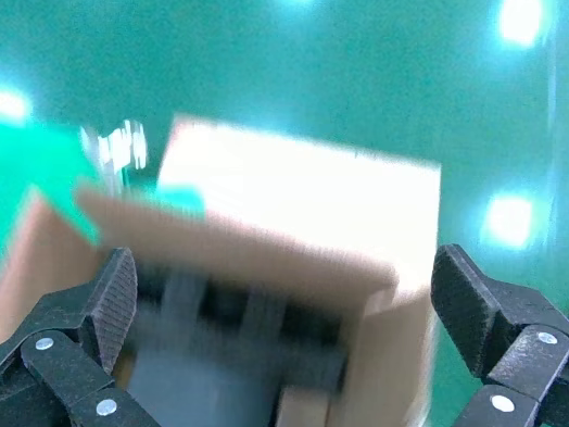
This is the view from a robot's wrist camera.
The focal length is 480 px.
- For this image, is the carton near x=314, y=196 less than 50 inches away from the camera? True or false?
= true
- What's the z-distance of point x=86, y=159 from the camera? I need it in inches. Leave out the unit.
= 20.8
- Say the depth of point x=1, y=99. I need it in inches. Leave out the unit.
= 21.1
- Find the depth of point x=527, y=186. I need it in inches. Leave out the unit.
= 22.7
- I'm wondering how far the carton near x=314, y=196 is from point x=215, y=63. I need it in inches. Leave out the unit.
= 7.9
